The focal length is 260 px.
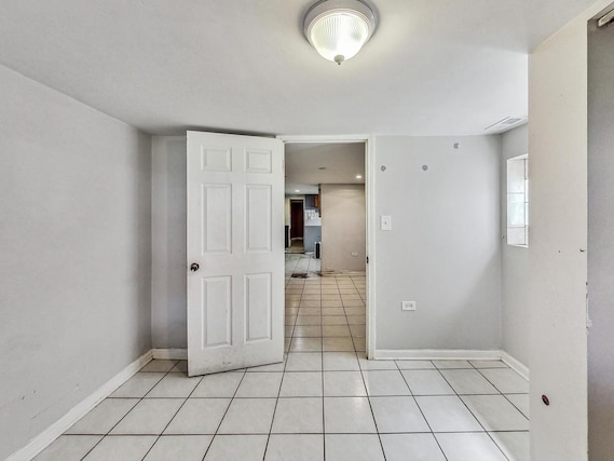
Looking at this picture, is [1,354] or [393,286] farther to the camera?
[393,286]

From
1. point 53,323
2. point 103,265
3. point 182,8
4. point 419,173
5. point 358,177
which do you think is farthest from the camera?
point 358,177

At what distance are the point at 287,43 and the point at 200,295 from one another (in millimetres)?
2002

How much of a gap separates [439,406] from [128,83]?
115 inches

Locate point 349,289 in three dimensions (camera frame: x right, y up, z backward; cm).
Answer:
(83, -114, -498)

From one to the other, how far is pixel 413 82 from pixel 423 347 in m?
2.29

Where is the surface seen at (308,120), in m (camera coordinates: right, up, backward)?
(0.02, 0.90, -2.11)

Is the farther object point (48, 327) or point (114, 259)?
point (114, 259)

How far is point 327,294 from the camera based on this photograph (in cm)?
472

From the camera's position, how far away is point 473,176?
95.7 inches

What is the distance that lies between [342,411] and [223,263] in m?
1.50

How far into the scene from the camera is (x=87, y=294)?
1932mm

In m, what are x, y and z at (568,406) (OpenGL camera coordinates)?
(1.08, -0.73, -1.03)

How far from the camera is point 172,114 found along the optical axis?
2.05m

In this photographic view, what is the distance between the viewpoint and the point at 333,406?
1.87 meters

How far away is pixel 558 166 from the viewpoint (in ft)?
3.53

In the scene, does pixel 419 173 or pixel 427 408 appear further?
pixel 419 173

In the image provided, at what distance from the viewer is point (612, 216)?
3.16ft

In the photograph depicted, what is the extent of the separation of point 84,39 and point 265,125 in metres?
1.25

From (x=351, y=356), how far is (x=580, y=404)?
1.80 metres

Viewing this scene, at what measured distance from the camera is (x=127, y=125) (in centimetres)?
228

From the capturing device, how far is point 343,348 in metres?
2.75

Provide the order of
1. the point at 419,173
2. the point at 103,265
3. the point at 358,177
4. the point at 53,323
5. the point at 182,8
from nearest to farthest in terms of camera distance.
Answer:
the point at 182,8 → the point at 53,323 → the point at 103,265 → the point at 419,173 → the point at 358,177
